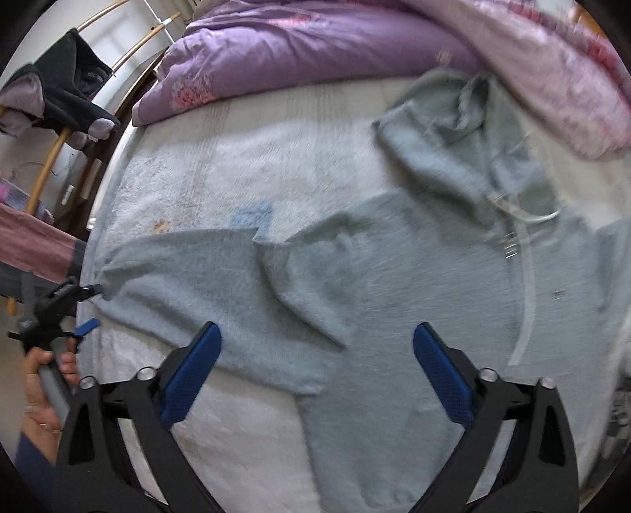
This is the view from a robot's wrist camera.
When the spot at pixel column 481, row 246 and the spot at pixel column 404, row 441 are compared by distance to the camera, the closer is the spot at pixel column 404, row 441.
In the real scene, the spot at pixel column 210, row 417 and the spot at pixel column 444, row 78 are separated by 67.8 cm, point to point.
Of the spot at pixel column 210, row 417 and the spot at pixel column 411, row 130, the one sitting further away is the spot at pixel column 411, row 130.
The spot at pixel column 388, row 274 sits 27.9 cm from the camera.
